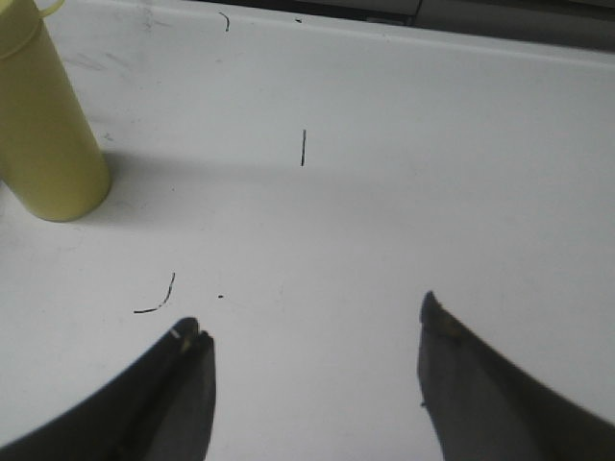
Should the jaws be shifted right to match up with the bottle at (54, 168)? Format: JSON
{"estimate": false}
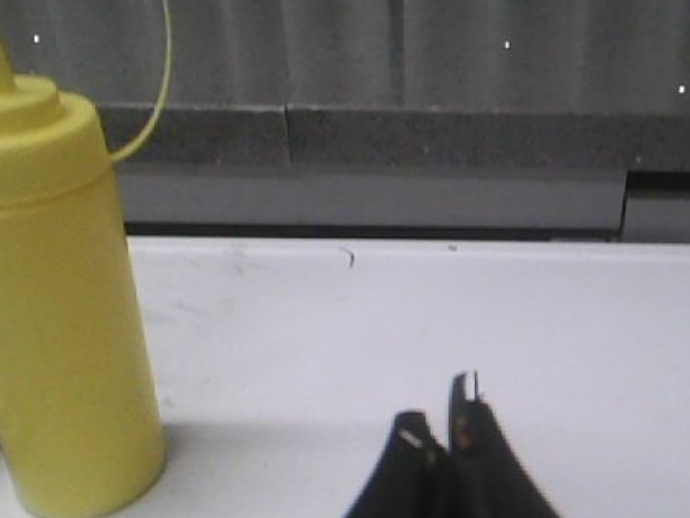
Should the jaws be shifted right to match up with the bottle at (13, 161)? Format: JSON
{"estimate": false}
